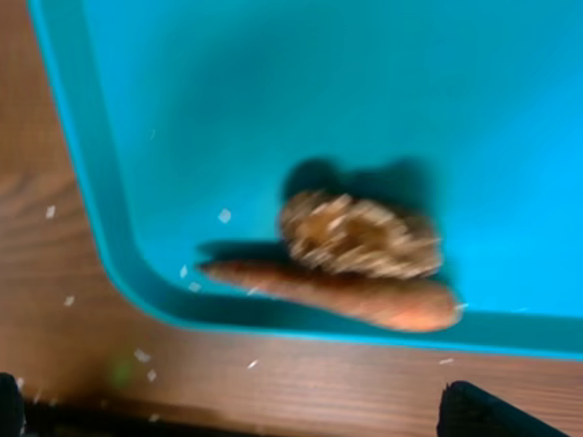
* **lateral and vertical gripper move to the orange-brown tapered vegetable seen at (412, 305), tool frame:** Right by 80 millimeters, down by 37 millimeters
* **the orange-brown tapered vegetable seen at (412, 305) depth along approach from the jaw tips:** 91 millimeters
